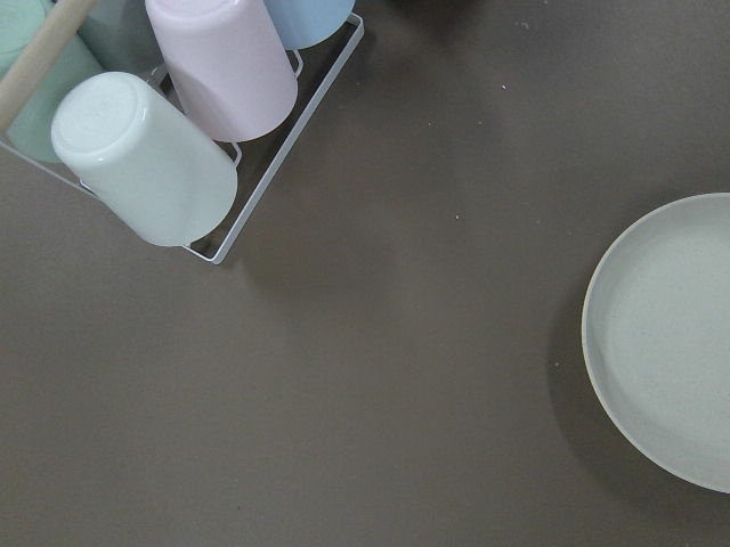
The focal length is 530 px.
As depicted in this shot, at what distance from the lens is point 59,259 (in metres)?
0.430

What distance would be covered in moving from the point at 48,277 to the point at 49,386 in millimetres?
87

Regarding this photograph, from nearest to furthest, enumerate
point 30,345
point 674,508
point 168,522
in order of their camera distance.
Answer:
point 674,508, point 168,522, point 30,345

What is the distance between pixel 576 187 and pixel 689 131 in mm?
95

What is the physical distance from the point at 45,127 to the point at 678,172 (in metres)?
0.430

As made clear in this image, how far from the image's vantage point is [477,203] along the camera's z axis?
15.92 inches

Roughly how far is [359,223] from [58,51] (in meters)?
0.220

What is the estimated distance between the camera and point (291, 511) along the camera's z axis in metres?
0.381

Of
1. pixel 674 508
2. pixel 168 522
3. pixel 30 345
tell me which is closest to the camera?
pixel 674 508

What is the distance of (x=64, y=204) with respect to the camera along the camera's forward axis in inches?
17.21

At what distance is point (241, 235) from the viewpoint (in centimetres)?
41.8

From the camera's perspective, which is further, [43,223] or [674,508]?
[43,223]

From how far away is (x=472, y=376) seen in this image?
15.12 inches

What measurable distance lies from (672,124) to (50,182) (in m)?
0.498

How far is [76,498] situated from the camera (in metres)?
0.397

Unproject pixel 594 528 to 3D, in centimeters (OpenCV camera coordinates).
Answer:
(15.6, 17.2, 36.0)

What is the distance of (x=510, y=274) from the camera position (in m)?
0.394

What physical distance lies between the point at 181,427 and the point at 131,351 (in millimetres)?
72

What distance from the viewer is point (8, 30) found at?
279 millimetres

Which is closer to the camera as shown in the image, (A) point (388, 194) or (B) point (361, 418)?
(B) point (361, 418)

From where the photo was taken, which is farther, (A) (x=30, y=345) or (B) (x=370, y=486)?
(A) (x=30, y=345)

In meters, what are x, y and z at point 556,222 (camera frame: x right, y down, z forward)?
(0.142, -0.040, 0.397)

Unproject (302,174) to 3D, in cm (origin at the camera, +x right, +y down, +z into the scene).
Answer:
(-5.0, -8.1, 42.1)
